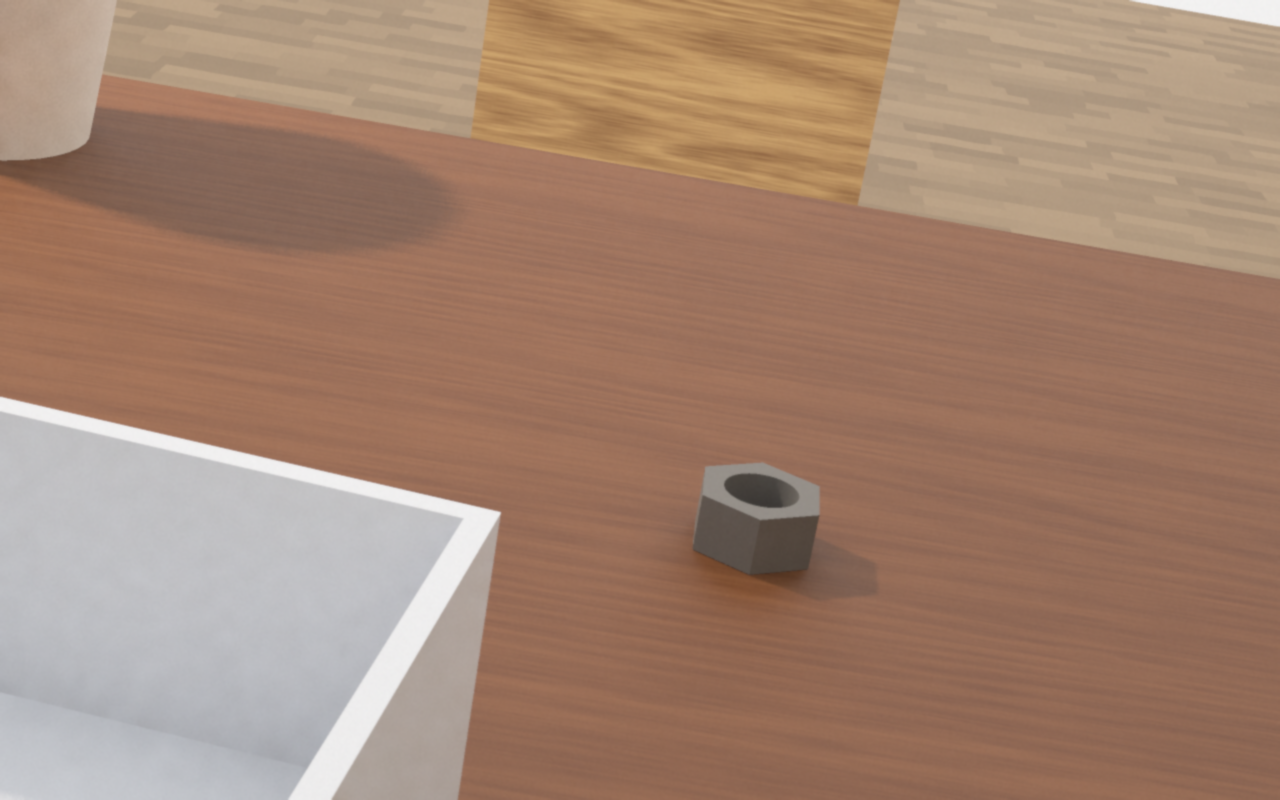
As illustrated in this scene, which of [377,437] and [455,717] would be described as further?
[377,437]

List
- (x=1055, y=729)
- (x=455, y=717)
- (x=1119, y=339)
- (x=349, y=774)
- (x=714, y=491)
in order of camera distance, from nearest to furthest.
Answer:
(x=349, y=774)
(x=455, y=717)
(x=1055, y=729)
(x=714, y=491)
(x=1119, y=339)

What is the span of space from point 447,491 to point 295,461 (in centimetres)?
3.5

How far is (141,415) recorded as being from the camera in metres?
0.52

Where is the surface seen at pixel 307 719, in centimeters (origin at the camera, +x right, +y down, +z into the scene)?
(-5.7, 5.5, 39.4)

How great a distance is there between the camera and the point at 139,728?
400 millimetres

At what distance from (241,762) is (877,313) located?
309 millimetres

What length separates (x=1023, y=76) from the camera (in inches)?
166.96

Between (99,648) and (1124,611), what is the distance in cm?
23.0

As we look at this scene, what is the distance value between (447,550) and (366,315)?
24.2 cm

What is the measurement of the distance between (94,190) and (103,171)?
17 mm

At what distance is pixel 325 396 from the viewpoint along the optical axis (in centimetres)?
54.6

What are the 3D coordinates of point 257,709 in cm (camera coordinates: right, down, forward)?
(-6.5, 5.3, 39.5)

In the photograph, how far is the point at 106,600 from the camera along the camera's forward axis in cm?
39.3

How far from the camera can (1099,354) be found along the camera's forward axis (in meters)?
0.66

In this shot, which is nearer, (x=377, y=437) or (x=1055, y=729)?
(x=1055, y=729)

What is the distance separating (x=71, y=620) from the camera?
0.40m

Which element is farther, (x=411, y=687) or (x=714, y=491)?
(x=714, y=491)

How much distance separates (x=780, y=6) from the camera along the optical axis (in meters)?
1.87

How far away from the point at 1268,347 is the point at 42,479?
415mm

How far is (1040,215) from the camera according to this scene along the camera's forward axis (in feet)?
11.37

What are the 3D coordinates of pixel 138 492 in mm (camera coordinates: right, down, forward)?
(-83, 15, 384)

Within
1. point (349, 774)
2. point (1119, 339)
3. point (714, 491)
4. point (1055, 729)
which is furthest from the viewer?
point (1119, 339)
